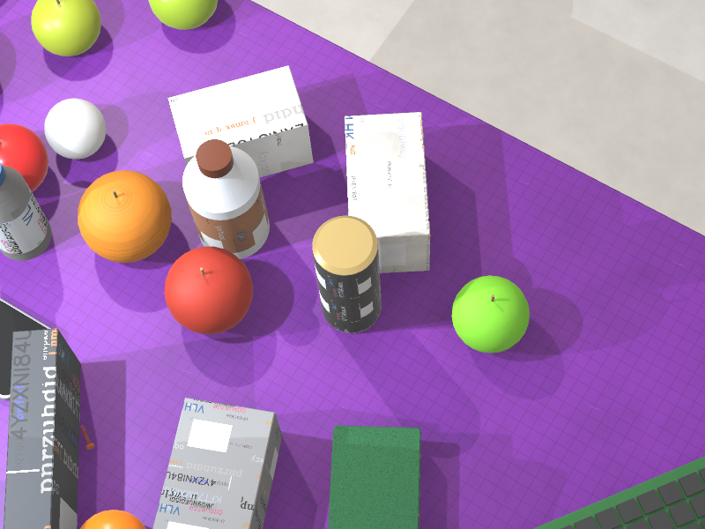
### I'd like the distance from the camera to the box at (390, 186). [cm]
115.6

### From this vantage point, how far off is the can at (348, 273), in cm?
106.3

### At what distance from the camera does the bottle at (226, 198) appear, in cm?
112.4

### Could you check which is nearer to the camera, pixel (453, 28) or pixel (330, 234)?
pixel (330, 234)

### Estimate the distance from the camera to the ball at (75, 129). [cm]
122.1

